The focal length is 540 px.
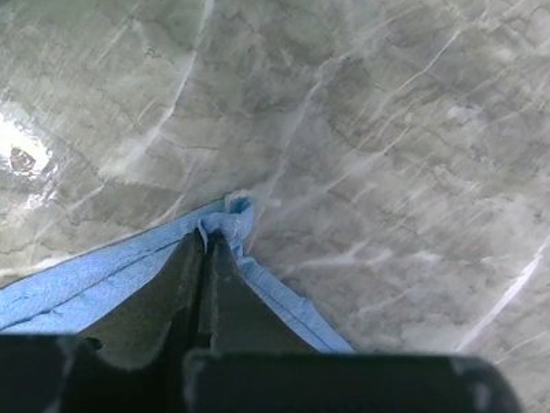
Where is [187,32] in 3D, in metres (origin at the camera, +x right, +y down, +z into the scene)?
(-0.022, -0.043, 0.129)

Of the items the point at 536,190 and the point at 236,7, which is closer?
the point at 236,7

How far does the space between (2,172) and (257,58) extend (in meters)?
0.073

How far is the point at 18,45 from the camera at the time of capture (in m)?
0.123

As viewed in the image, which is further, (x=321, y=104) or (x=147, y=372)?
(x=321, y=104)

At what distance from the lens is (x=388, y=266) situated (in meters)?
0.166

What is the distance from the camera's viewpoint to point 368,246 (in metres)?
0.162

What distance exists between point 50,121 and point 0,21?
26mm

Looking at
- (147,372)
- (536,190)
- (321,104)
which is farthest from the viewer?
(536,190)

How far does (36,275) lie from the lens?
147 millimetres

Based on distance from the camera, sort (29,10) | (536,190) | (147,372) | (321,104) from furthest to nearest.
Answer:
(536,190)
(321,104)
(29,10)
(147,372)

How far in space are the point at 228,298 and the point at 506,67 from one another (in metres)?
0.103

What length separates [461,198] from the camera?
0.529 feet

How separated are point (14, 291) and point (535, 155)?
0.154 meters

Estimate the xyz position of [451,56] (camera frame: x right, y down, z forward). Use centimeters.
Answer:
(4.7, -4.0, 14.4)

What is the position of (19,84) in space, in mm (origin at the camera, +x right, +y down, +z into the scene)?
(-63, -30, 127)

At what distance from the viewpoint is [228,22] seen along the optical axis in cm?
13.0

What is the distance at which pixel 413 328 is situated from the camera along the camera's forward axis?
0.579 ft

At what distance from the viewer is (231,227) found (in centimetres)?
15.1

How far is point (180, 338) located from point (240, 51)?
81 mm

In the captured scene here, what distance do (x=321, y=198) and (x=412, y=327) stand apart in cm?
5.6

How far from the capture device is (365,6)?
0.135 metres

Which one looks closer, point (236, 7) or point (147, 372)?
point (147, 372)
